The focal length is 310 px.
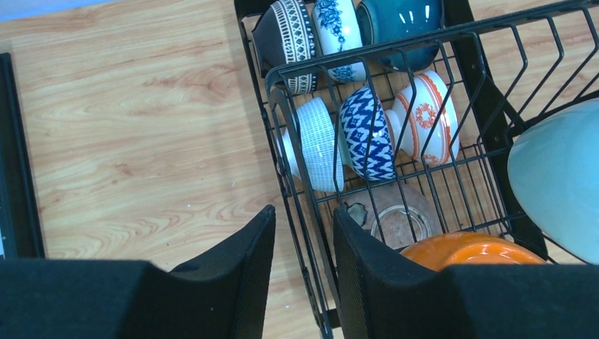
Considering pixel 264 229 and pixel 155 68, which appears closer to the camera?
pixel 264 229

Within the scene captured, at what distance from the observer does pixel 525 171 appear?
7.55 inches

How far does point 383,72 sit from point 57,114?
1.458 feet

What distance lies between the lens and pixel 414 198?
340 millimetres

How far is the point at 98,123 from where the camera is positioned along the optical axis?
0.41 metres

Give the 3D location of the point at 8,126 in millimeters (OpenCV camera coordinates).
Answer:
(-372, -58, 379)

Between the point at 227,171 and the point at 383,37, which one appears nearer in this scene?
the point at 383,37

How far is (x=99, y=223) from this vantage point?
0.39 m

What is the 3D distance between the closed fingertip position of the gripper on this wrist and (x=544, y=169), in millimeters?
149

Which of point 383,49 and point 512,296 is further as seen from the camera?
point 383,49

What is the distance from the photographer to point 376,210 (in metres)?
0.32

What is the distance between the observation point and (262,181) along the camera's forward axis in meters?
0.41

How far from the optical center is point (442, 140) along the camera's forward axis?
32.2 cm

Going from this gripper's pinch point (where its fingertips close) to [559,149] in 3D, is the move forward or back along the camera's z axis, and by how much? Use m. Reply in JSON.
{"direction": "forward", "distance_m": 0.027}

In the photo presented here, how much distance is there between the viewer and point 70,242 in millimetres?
387

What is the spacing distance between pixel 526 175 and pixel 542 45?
394 mm

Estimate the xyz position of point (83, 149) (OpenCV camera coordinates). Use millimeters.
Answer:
(-294, -31, 401)

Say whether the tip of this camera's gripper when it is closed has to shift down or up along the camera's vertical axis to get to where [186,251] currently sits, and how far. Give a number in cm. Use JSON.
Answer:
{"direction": "down", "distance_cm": 8.4}

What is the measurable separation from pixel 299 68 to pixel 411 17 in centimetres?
22.2

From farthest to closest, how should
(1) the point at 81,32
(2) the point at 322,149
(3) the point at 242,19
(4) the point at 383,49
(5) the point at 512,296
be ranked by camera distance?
1. (1) the point at 81,32
2. (3) the point at 242,19
3. (2) the point at 322,149
4. (4) the point at 383,49
5. (5) the point at 512,296

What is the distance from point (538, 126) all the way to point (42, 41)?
57.8cm

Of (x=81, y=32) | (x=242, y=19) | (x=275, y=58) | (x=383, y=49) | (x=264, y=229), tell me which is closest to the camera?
(x=264, y=229)

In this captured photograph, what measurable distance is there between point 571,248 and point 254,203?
320mm

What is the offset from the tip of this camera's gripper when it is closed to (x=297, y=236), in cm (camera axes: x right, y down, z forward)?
(-0.9, 6.6, 25.3)

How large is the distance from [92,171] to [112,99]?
0.10m

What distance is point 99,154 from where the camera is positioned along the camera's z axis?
401mm

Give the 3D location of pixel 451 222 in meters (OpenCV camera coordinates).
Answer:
(0.201, 0.069, 0.416)
